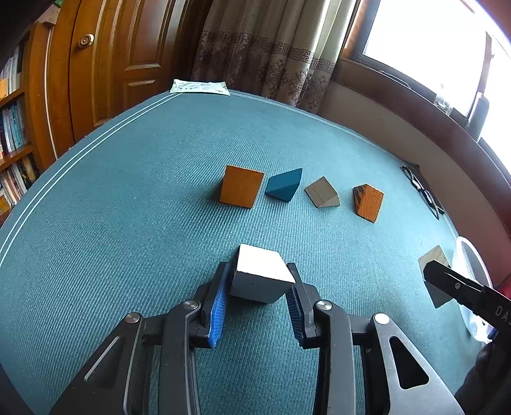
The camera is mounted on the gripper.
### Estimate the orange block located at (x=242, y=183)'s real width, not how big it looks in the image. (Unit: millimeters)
About 30 mm.

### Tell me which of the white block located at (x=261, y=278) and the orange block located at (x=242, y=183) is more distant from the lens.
The orange block.

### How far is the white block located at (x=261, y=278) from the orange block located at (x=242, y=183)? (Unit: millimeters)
About 84 mm.

